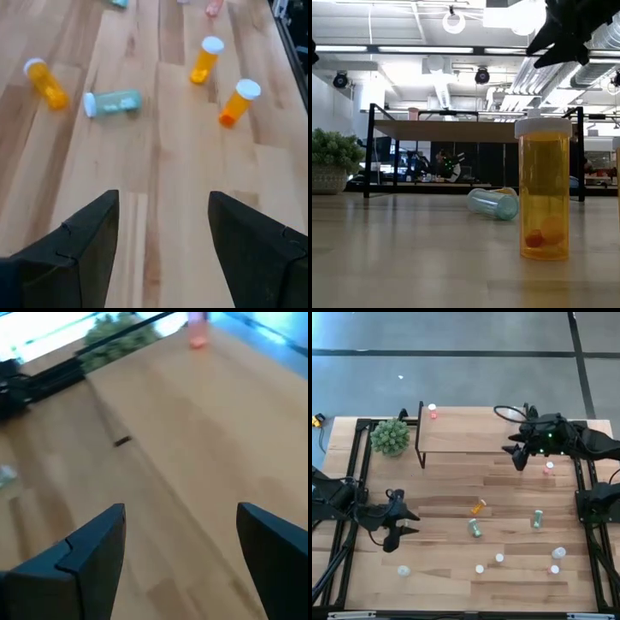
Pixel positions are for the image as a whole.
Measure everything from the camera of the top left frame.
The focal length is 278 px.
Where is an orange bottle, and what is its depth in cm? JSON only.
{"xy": [46, 83], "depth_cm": 32.0}
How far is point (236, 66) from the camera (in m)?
0.430
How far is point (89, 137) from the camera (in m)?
0.314
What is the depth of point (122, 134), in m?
0.323
